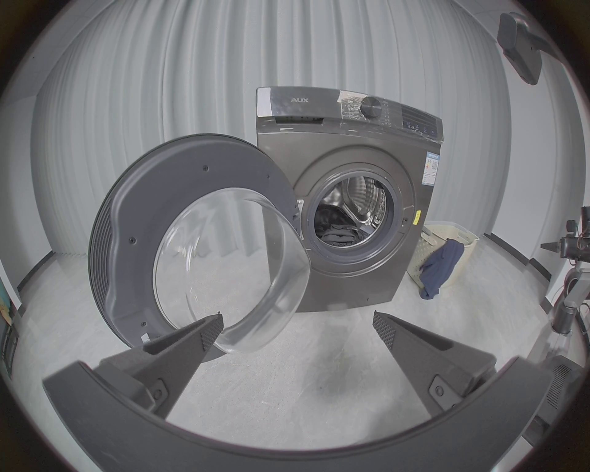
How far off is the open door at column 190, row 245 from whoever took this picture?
Around 187mm.
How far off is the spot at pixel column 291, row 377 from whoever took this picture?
Around 454mm.
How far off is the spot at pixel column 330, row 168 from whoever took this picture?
Around 423mm.
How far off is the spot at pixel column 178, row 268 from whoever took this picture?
Around 181mm.
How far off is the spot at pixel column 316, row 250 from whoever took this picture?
Around 544mm.
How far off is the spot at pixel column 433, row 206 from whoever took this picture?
Around 1092mm.
